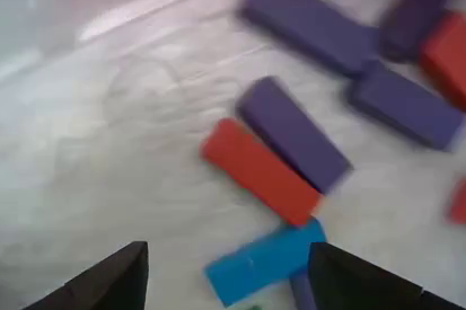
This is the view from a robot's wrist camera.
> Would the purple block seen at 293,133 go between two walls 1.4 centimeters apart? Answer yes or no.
No.
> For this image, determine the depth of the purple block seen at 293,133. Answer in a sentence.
The camera is separated from the purple block seen at 293,133 by 20.7 centimeters.
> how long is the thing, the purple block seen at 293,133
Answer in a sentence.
In the real world, the longest dimension of the purple block seen at 293,133 is about 7.5 centimeters.
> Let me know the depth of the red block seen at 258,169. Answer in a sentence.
Along the camera's viewing axis, the red block seen at 258,169 is 20.8 centimeters out.
